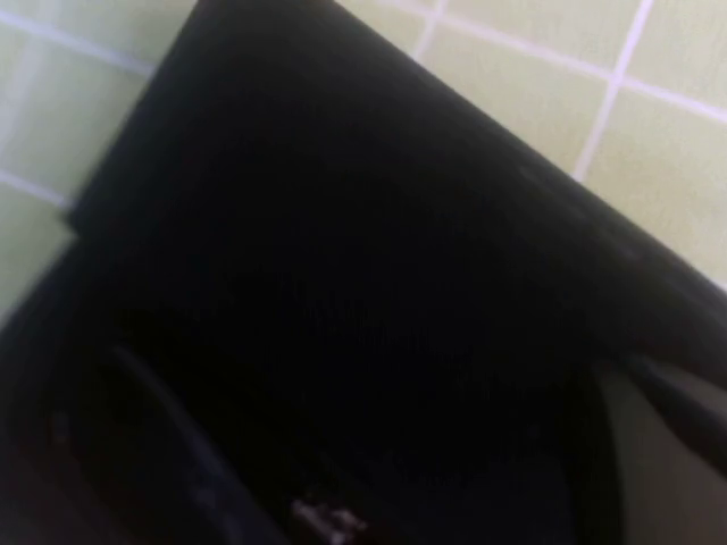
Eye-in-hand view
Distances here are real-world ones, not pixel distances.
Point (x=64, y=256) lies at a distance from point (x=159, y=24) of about 2.9 in.
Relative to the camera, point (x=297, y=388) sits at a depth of 7.2 in.
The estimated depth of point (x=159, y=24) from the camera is 8.0 in.
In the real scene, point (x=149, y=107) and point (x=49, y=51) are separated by 1.5 in, point to point.
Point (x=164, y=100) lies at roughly 7.8 in from the camera.
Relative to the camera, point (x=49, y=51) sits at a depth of 8.1 in.
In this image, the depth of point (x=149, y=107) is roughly 7.8 in.
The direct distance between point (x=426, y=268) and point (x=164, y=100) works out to 3.5 in.
